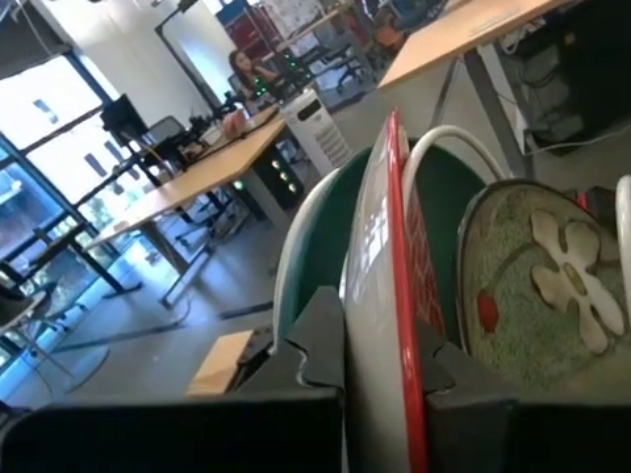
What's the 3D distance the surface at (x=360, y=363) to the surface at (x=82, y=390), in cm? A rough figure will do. approx. 358 centimetres
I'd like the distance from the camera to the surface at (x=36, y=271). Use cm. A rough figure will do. approx. 367 centimetres
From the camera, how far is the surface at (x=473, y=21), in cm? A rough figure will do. approx. 164 centimetres
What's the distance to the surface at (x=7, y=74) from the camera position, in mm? approx. 4093 millimetres
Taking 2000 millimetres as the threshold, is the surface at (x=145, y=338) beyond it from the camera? yes
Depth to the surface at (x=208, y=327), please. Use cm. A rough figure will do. approx. 277 centimetres
